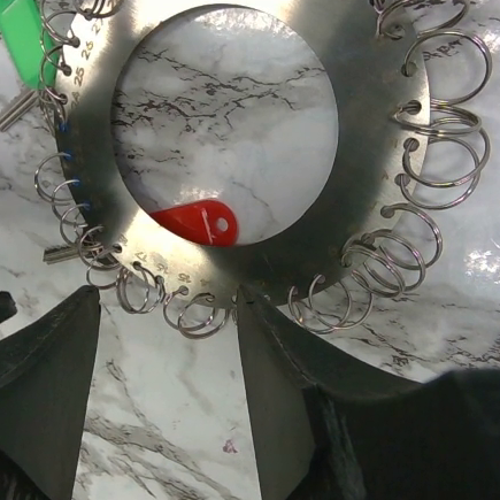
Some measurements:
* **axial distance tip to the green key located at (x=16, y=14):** 4 inches
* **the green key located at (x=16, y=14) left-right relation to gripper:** left
